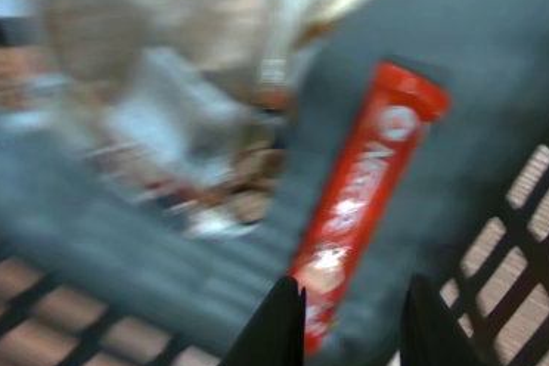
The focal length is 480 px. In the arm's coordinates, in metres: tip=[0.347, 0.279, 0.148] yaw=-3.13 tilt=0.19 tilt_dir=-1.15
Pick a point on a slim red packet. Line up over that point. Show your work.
Slim red packet: at (406, 102)
Spot straight below the gripper: (366, 133)
Offset right in the image ≈ 0.016 m
Offset up in the image ≈ 0.014 m
Image right, in the arm's axes = (cos(yaw), sin(yaw)) = (cos(-3.13), sin(-3.13)) = (-1.000, -0.012)
Image up, in the arm's axes = (-sin(yaw), cos(yaw)) = (0.012, -1.000)
Move = offset right × image right + offset up × image up = 0.016 × (-1.000, -0.012) + 0.014 × (0.012, -1.000) = (-0.016, -0.014) m
New position = tip + move = (0.347, 0.279) + (-0.016, -0.014) = (0.331, 0.265) m
Length of the move = √((-0.016)² + (-0.014)²) = 0.021 m
Lined up to begin with (within 0.02 m)? 0.021 ≥ 0.02, so no
